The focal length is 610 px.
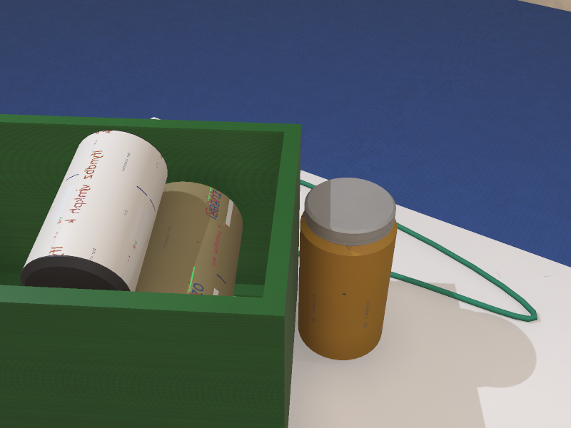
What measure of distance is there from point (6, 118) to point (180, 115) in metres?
1.908

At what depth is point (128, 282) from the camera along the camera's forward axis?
0.361 metres

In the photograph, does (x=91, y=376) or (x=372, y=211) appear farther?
(x=372, y=211)

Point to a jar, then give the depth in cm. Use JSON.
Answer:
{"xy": [345, 266], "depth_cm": 43.5}

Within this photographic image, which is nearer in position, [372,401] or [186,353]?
[186,353]

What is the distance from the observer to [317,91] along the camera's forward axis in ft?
8.258

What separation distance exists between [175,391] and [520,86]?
2.510 meters

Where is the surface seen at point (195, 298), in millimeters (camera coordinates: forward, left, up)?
(330, 49, -46)

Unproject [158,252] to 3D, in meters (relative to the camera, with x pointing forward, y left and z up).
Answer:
(0.416, 0.087, -0.027)

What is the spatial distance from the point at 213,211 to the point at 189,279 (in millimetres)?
70

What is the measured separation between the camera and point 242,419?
0.382m

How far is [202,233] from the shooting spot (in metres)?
0.436

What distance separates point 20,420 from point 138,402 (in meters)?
0.087

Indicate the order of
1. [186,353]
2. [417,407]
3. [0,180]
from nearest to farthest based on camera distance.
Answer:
1. [186,353]
2. [417,407]
3. [0,180]

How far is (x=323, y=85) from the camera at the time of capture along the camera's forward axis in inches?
100.69

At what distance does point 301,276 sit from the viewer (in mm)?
476

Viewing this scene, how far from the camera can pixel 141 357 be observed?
0.350 meters

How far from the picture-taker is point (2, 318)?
0.336m
